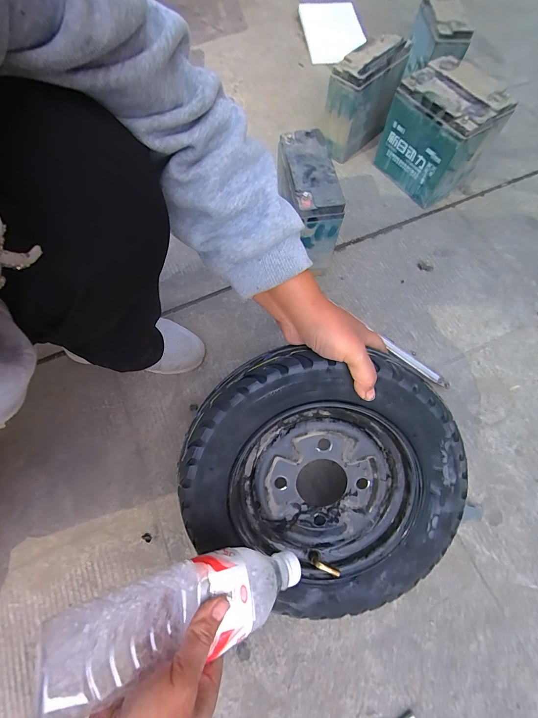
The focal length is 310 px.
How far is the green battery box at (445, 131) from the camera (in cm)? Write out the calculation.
Endpoints: (478, 68), (397, 186)
Real size ≈ 29.3 cm
Size in the image = √((478 − 397)² + (186 − 68)²) = 143 px
Depth = focal length × real size ÷ size in the image = 310 × 29.3 ÷ 143 = 63.5 cm
